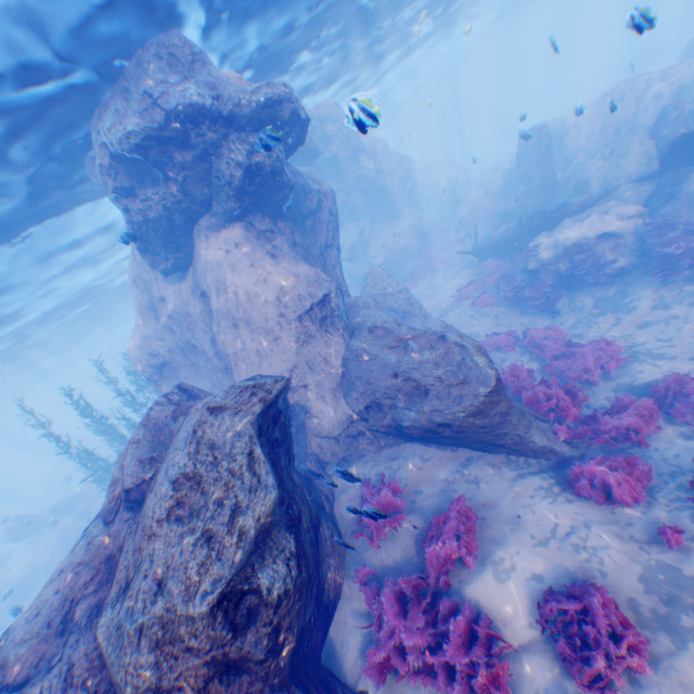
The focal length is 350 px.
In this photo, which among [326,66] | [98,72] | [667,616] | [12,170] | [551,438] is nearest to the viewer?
[667,616]

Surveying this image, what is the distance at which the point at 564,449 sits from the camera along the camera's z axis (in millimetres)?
7371

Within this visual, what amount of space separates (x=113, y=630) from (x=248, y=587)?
1.80 metres

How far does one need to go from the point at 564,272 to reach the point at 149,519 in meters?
15.5

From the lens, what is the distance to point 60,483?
38.9m

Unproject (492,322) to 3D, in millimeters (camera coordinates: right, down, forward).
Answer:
(6587, -1102, 15672)

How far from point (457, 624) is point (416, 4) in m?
26.7

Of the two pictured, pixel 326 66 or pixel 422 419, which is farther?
pixel 326 66

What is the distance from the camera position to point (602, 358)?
985 centimetres

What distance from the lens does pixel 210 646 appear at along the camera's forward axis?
3.93 meters

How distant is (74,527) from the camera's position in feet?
85.0

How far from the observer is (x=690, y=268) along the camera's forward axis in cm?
1078

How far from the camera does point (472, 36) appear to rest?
3666cm

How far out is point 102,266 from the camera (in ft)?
72.8

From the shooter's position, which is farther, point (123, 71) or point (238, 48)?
point (238, 48)

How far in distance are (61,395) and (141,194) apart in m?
70.5

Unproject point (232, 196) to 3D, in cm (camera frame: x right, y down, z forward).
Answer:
(-331, -435, 1004)

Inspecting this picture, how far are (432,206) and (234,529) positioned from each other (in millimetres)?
35556

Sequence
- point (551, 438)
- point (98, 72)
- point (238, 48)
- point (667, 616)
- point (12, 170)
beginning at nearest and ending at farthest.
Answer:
point (667, 616), point (551, 438), point (98, 72), point (12, 170), point (238, 48)

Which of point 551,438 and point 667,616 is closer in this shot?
point 667,616

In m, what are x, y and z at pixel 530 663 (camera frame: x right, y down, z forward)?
(2.36, 4.06, 4.46)

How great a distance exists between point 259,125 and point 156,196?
3.67 meters

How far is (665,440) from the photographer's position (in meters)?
6.94
